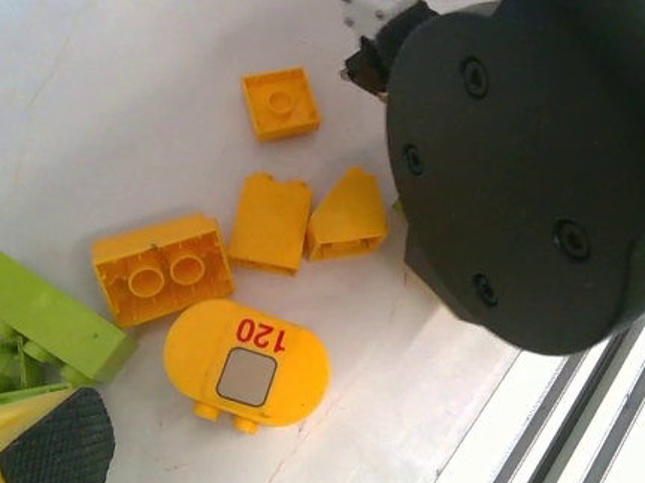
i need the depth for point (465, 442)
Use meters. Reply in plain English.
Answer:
About 0.263 meters from the camera.
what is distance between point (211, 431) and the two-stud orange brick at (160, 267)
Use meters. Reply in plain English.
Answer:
I'd say 0.070 meters.
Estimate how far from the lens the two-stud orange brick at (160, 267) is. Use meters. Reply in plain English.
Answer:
About 0.242 meters.
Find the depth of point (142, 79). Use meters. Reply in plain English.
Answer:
It's about 0.289 meters away.
